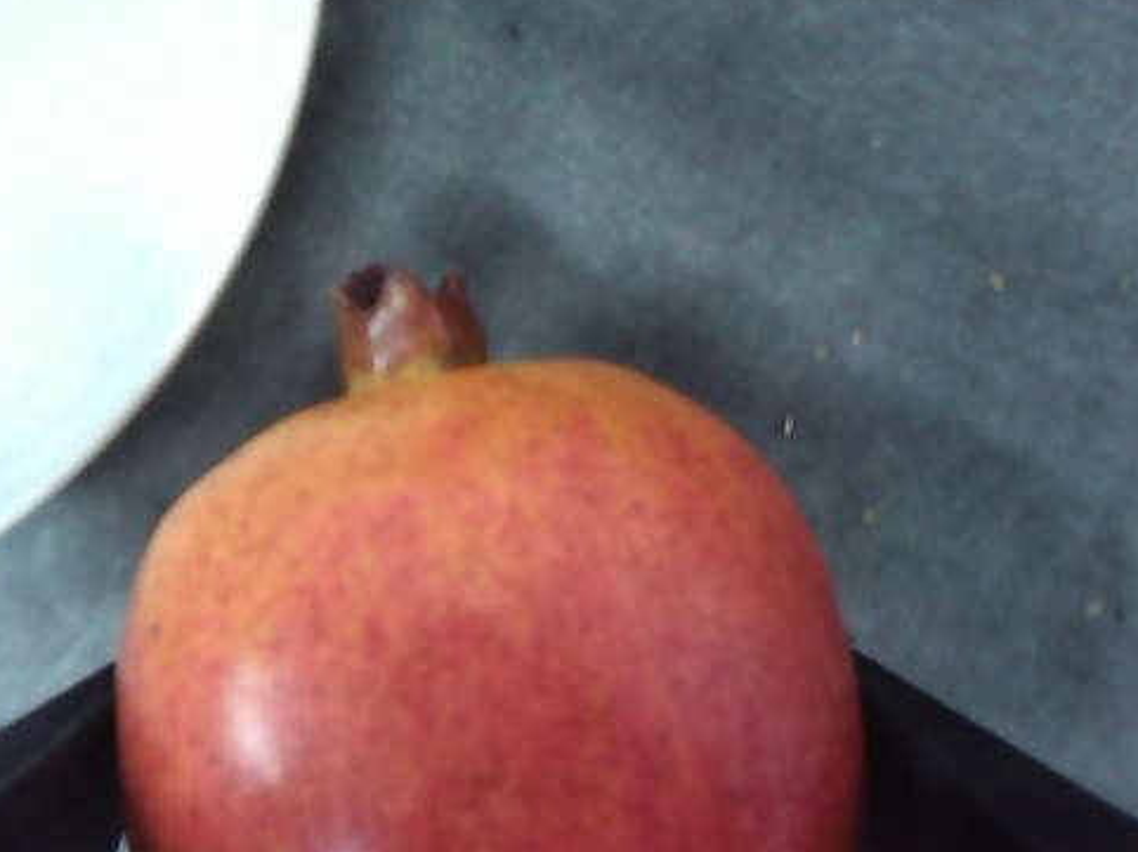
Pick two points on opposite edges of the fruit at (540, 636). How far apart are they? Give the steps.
True size ≈ 6.4 cm
Endpoints: (126, 636), (844, 636)
Apparent size = 844 − 126 = 718 px
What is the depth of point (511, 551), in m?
0.084
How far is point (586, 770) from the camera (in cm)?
7.9
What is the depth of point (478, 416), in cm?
9.3
